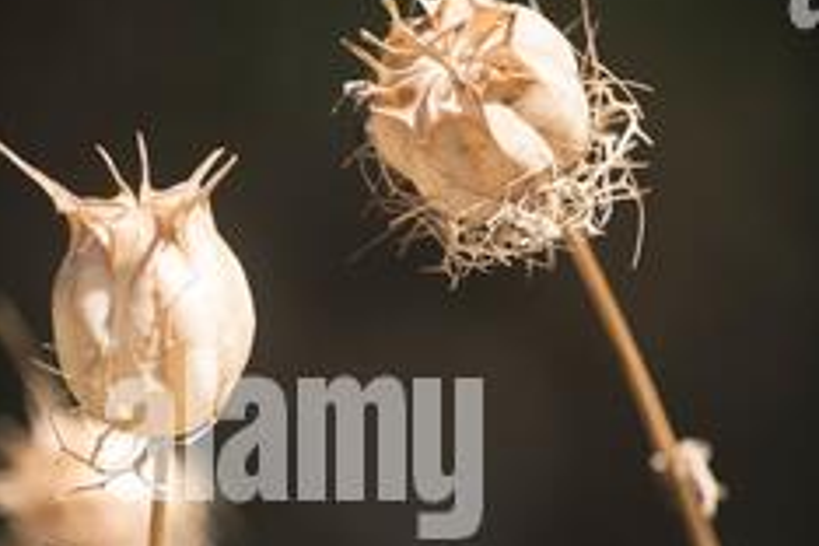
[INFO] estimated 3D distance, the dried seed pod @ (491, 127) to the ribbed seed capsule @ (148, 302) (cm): 3.6
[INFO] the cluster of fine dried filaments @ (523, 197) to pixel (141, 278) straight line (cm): 4.1
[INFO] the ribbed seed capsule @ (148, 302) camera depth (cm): 35.7
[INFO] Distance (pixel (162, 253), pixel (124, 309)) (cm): 0.6
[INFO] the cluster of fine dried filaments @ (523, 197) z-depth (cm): 37.5
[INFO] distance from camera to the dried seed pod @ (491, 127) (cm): 36.2
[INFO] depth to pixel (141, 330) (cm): 35.7
